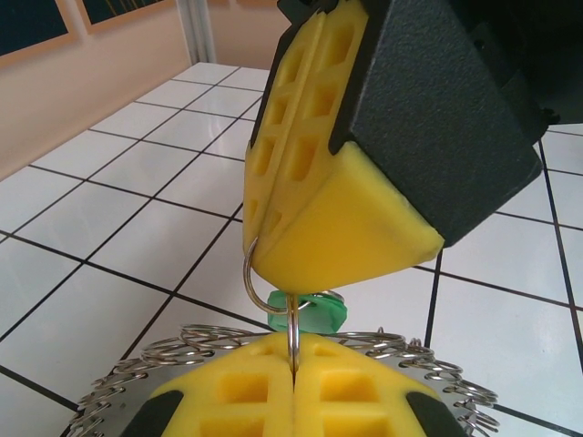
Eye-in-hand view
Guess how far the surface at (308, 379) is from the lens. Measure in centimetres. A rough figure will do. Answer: 7
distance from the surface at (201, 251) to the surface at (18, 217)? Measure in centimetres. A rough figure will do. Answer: 22
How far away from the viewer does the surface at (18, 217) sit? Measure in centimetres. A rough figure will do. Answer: 38
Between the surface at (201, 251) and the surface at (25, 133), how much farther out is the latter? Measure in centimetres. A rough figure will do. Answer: 15
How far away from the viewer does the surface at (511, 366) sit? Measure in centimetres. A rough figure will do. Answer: 24
